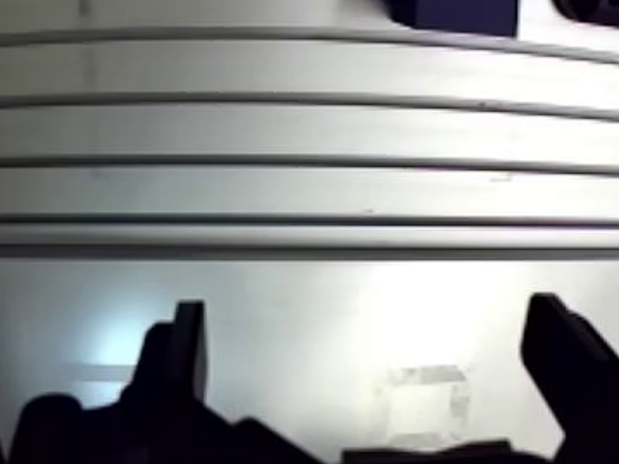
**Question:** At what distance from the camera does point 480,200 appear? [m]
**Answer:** 0.549 meters

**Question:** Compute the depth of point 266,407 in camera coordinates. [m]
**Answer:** 0.600 meters

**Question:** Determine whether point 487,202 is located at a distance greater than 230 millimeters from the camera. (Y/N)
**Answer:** Y

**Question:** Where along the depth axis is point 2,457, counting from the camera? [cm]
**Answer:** 60.3 centimeters

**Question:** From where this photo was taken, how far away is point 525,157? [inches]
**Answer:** 21.2 inches

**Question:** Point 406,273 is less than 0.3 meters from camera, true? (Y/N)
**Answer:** N

